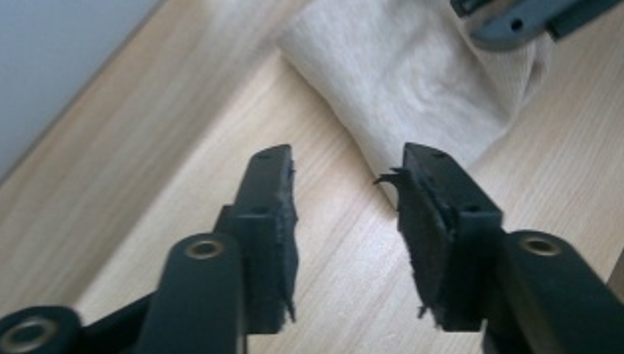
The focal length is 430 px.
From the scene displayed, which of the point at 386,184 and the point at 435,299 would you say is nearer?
the point at 435,299

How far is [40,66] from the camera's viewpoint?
122 mm

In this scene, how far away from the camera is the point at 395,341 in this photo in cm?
16.6

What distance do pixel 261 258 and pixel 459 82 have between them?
142mm

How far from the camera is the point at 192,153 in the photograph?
16.5cm

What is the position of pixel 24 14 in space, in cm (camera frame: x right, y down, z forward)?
(-6.8, -3.8, 10.3)

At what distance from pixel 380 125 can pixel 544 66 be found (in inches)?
3.46

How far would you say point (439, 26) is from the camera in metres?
0.19

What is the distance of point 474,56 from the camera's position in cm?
19.0

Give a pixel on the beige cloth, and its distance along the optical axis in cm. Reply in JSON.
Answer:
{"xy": [413, 78], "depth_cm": 18.2}

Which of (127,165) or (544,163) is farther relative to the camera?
(544,163)

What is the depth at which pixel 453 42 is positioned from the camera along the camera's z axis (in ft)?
0.62

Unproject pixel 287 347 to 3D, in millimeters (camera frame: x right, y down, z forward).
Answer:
(-9, 63, 158)

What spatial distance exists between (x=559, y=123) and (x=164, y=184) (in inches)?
6.97

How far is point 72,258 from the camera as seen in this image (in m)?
0.15

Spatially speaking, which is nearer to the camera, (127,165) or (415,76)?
(127,165)

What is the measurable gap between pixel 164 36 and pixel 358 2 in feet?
0.25

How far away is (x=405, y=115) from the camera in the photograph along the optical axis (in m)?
0.18
